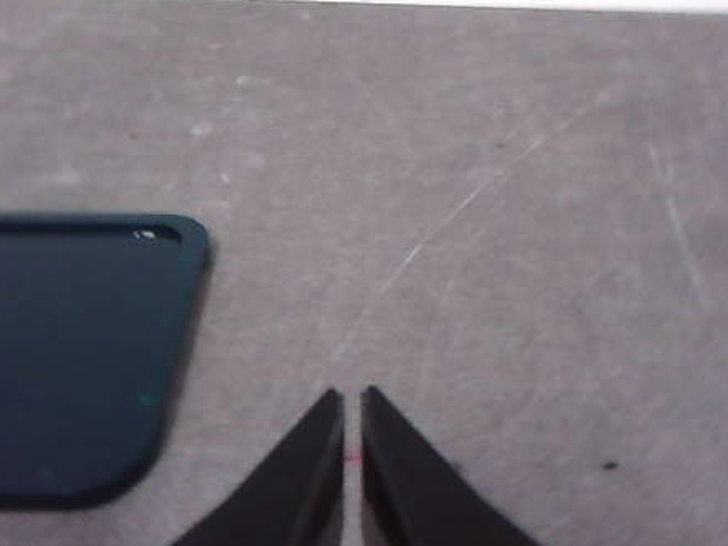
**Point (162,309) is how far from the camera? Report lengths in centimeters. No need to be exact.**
32 cm.

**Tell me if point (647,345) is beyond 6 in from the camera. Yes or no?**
Yes.

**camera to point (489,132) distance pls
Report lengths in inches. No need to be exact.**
19 in.

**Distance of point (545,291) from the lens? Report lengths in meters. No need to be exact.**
0.35 m.

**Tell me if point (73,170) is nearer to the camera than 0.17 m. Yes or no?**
No.

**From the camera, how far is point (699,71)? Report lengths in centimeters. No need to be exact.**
58 cm.

